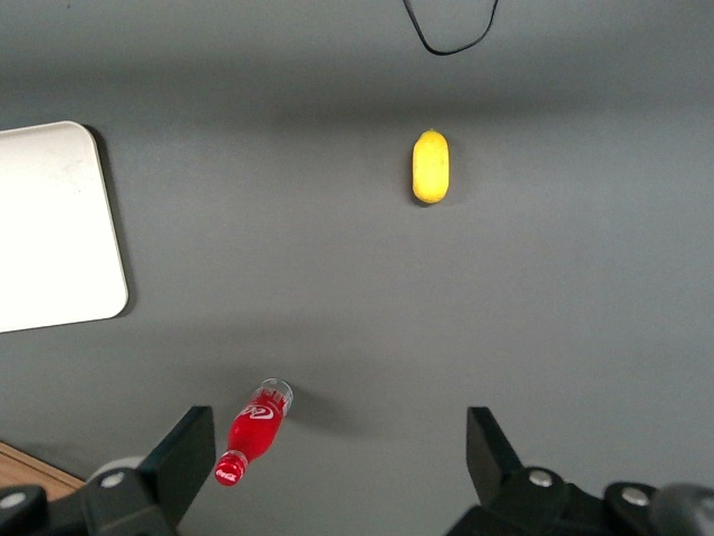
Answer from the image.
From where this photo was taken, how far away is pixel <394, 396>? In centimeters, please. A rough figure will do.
Close to 61 centimeters.
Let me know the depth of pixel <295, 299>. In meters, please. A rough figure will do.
Roughly 0.59 meters from the viewpoint.
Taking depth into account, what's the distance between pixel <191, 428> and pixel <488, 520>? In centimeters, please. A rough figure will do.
Somewhere around 8 centimeters.
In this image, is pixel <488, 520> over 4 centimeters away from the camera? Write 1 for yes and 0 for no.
1
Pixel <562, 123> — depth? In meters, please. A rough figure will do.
I'd say 0.55 meters.
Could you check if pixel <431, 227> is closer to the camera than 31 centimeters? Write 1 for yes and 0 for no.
0
